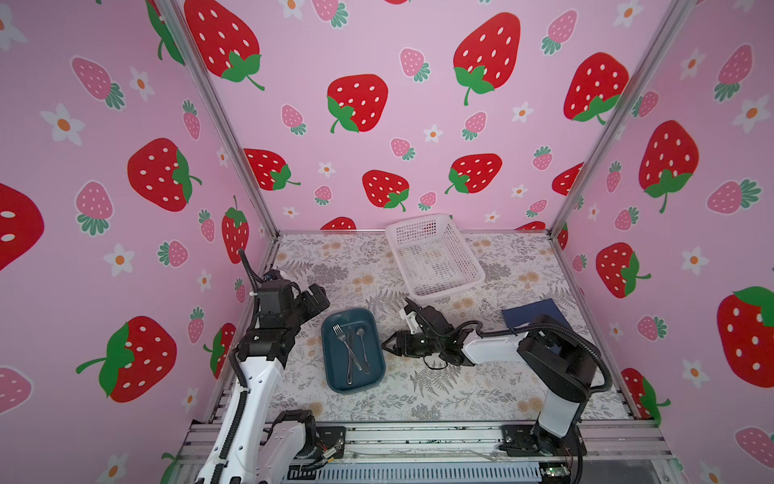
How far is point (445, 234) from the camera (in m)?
1.17
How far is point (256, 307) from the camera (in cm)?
58.0
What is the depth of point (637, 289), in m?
0.85
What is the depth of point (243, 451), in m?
0.41
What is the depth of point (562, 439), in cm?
62.9
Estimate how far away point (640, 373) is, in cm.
83.1
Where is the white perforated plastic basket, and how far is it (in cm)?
(434, 260), 113.8 cm
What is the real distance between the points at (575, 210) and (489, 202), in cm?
33.1
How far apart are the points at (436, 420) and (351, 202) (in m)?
0.82
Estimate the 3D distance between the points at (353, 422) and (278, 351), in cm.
38.7
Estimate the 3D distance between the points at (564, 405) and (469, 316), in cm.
45.9
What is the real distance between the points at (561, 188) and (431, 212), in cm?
50.3
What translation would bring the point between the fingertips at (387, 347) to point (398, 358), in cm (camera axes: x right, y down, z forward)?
3.3, 4.4, 2.9
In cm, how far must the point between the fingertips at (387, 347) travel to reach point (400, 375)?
9.3
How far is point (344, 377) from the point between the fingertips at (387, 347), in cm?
15.4
